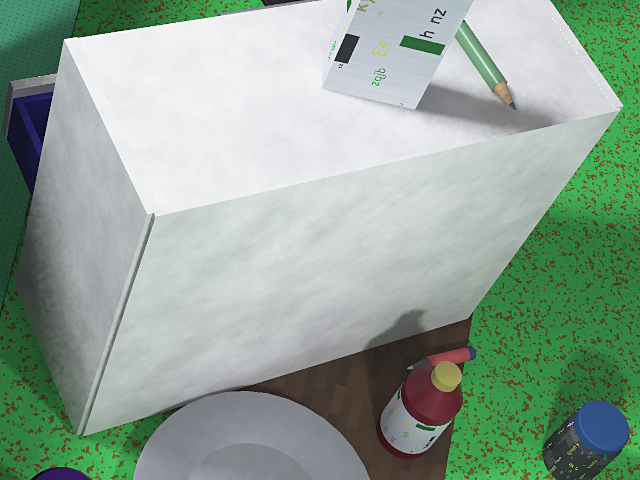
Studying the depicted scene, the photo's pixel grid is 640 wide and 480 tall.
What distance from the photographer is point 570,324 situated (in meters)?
1.658

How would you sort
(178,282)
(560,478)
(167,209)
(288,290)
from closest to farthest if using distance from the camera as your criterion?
(167,209)
(178,282)
(288,290)
(560,478)

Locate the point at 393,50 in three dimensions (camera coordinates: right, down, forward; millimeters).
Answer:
(64, -166, 1154)

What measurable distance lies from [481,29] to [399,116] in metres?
0.164

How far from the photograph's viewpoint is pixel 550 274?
169.5 centimetres

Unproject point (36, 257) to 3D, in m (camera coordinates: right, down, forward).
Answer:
(-0.293, 0.018, 1.358)

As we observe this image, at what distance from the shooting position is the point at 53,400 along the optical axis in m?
1.393

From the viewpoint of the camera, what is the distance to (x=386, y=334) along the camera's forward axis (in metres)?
1.530

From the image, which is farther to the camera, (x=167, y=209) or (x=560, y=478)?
(x=560, y=478)

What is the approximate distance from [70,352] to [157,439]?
0.136 metres

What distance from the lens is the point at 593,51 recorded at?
197.0cm

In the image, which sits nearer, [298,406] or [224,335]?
[224,335]

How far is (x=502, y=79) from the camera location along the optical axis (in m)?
1.248

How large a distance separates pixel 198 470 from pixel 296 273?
0.261 metres

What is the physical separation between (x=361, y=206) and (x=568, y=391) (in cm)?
51.0

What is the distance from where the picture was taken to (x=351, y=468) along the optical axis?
4.692 ft

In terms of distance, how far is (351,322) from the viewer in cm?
144.9

